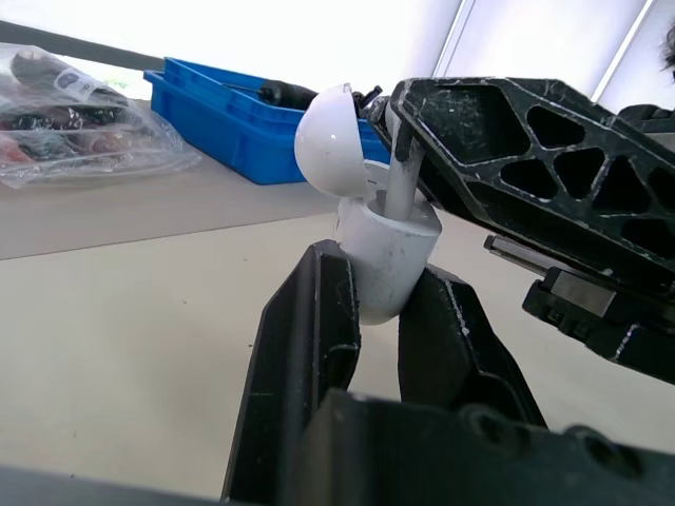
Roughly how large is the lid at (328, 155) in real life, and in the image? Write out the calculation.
Real span ~ 1.9 cm
Endpoints: (317, 95), (337, 196)
Span in pixels = sqrt((337 - 317)**2 + (196 - 95)**2) = 103 px
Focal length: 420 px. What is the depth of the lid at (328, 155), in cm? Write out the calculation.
Distance from the camera = focal length * real span / span in pixels = 420 * 1.9 / 103 = 7.7 cm
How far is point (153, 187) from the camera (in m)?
0.37
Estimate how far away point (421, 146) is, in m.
0.07
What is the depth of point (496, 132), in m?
0.07
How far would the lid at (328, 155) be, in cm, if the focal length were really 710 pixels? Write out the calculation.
Distance from the camera = focal length * real span / span in pixels = 710 * 1.9 / 103 = 13.1 cm
